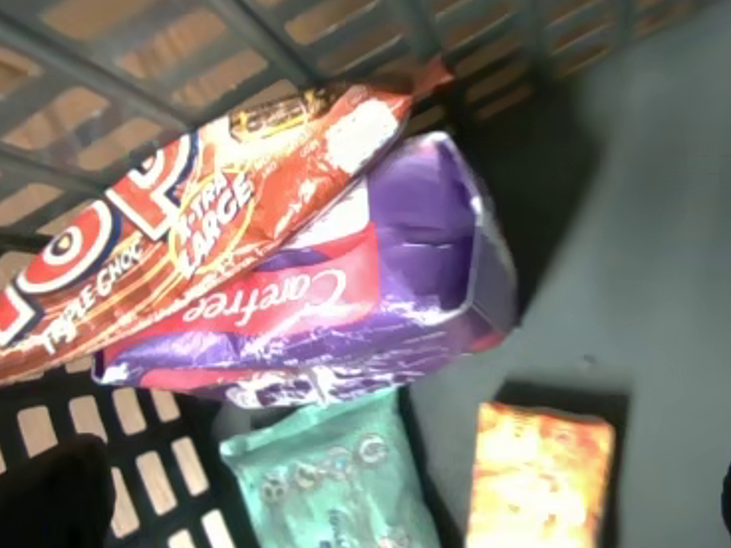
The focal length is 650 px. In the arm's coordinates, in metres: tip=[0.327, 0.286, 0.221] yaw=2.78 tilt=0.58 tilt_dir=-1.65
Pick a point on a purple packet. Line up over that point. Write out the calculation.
Purple packet: at (380, 296)
Where the gripper would land: (488, 364)
Error right in the picture ≈ -0.024 m
Error up in the picture ≈ 0.028 m
Picture right, in the arm's axes = (cos(yaw), sin(yaw)) = (cos(2.78), sin(2.78)) = (-0.935, 0.354)
Picture up, in the arm's axes = (-sin(yaw), cos(yaw)) = (-0.354, -0.935)
Move = error right × picture right + error up × picture up = -0.024 × (-0.935, 0.354) + 0.028 × (-0.354, -0.935) = (0.013, -0.035) m
Target = tip + move = (0.327, 0.286) + (0.013, -0.035) = (0.340, 0.251) m
Length of the move = √(0.013² + (-0.035)²) = 0.037 m
Lined up to begin with (within 0.02 m)? 0.037 ≥ 0.02, so no
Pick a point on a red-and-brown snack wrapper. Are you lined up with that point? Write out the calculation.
Red-and-brown snack wrapper: at (203, 211)
Where the gripper would land: (488, 364)
Error right in the picture ≈ -0.075 m
Error up in the picture ≈ 0.052 m
Picture right, in the arm's axes = (cos(yaw), sin(yaw)) = (cos(2.78), sin(2.78)) = (-0.935, 0.354)
Picture up, in the arm's axes = (-sin(yaw), cos(yaw)) = (-0.354, -0.935)
Move = error right × picture right + error up × picture up = -0.075 × (-0.935, 0.354) + 0.052 × (-0.354, -0.935) = (0.052, -0.075) m
Target = tip + move = (0.327, 0.286) + (0.052, -0.075) = (0.379, 0.211) m
Length of the move = √(0.052² + (-0.075)²) = 0.091 m
Lined up (within 0.02 m)? 0.091 ≥ 0.02, so no
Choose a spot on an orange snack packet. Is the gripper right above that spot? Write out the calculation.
Orange snack packet: at (543, 449)
Where the gripper would land: (488, 364)
Error right in the picture ≈ 0.023 m
Error up in the picture ≈ -0.031 m
Picture right, in the arm's axes = (cos(yaw), sin(yaw)) = (cos(2.78), sin(2.78)) = (-0.935, 0.354)
Picture up, in the arm's axes = (-sin(yaw), cos(yaw)) = (-0.354, -0.935)
Move = error right × picture right + error up × picture up = 0.023 × (-0.935, 0.354) + (-0.031) × (-0.354, -0.935) = (-0.011, 0.037) m
Target = tip + move = (0.327, 0.286) + (-0.011, 0.037) = (0.316, 0.323) m
Length of the move = √((-0.011)² + 0.037²) = 0.039 m
Lined up (within 0.02 m)? 0.039 ≥ 0.02, so no
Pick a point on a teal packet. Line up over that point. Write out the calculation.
Teal packet: at (322, 465)
Where the gripper would land: (488, 364)
Error right in the picture ≈ -0.072 m
Error up in the picture ≈ -0.044 m
Picture right, in the arm's axes = (cos(yaw), sin(yaw)) = (cos(2.78), sin(2.78)) = (-0.935, 0.354)
Picture up, in the arm's axes = (-sin(yaw), cos(yaw)) = (-0.354, -0.935)
Move = error right × picture right + error up × picture up = -0.072 × (-0.935, 0.354) + (-0.044) × (-0.354, -0.935) = (0.083, 0.016) m
Target = tip + move = (0.327, 0.286) + (0.083, 0.016) = (0.410, 0.302) m
Length of the move = √(0.083² + 0.016²) = 0.085 m
Lined up to begin with (within 0.02 m)? 0.085 ≥ 0.02, so no
